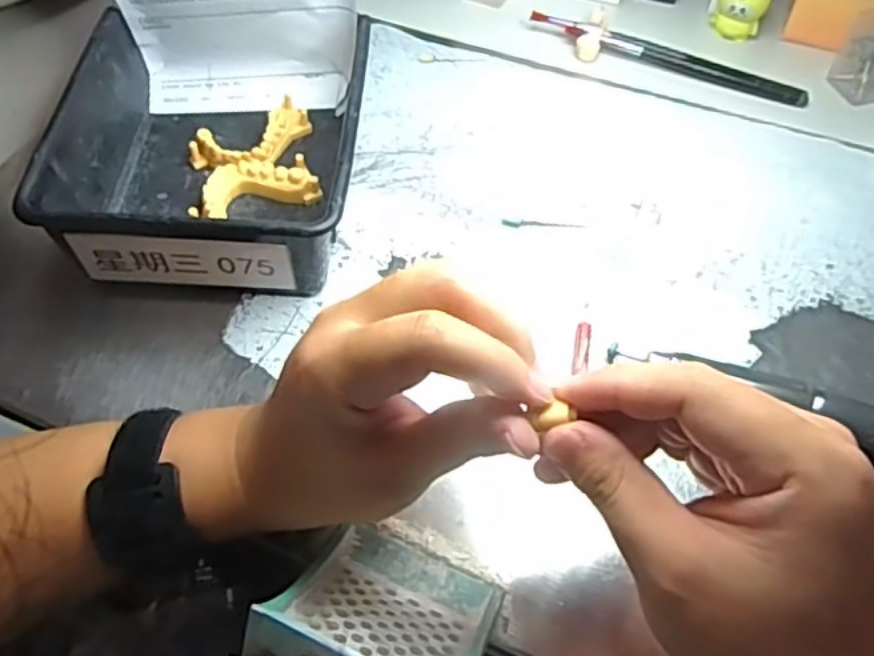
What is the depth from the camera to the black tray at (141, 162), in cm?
42.9
